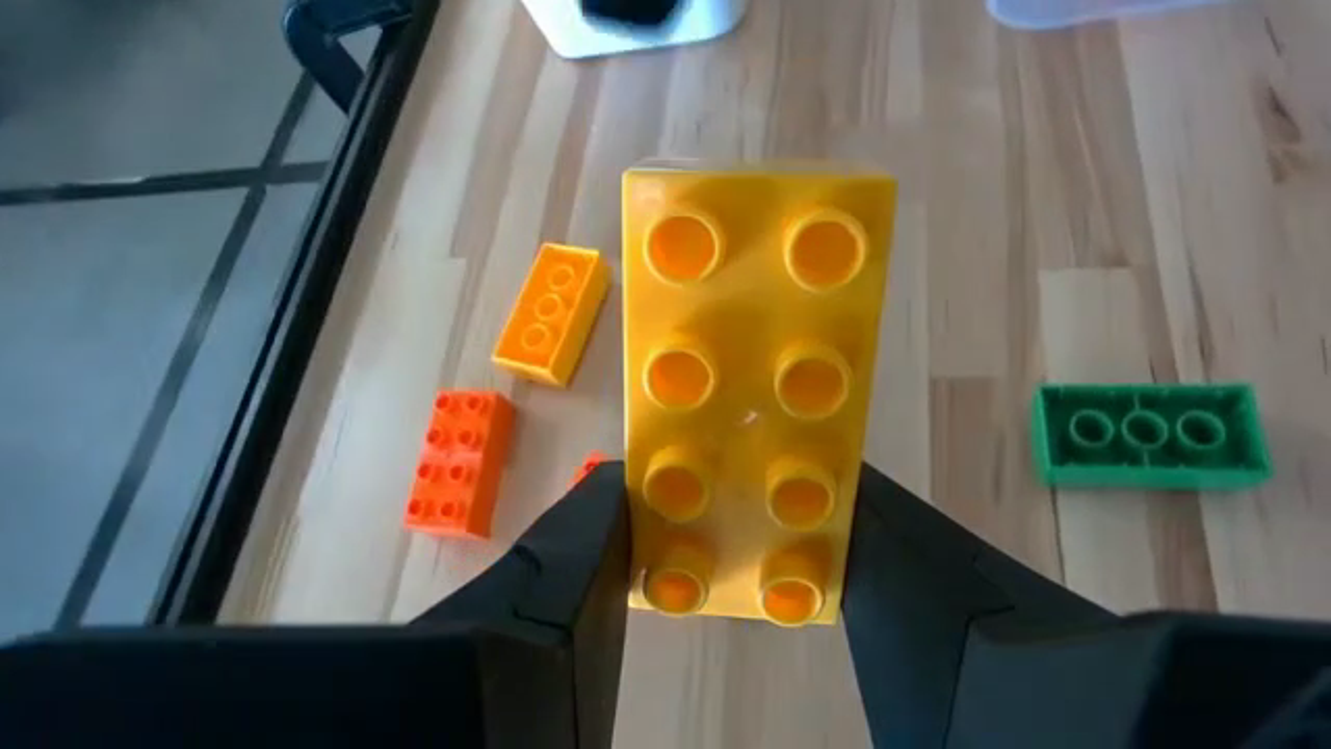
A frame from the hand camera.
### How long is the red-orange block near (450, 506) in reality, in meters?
around 0.064 m

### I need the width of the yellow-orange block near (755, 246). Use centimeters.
around 3.1 cm

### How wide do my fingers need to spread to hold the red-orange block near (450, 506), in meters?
around 0.035 m

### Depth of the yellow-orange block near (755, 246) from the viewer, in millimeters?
around 80 mm

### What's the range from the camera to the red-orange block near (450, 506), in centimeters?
around 28.6 cm

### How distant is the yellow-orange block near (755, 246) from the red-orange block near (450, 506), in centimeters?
around 24.1 cm

